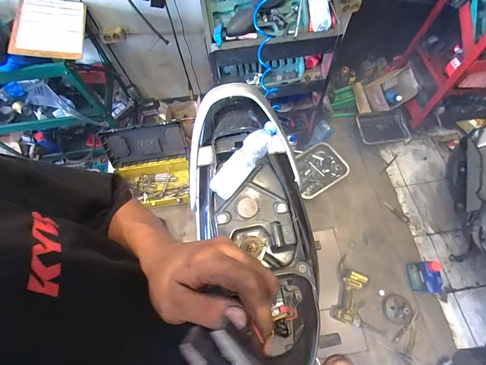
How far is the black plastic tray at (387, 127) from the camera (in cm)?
155.7
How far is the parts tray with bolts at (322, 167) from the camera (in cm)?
151.9
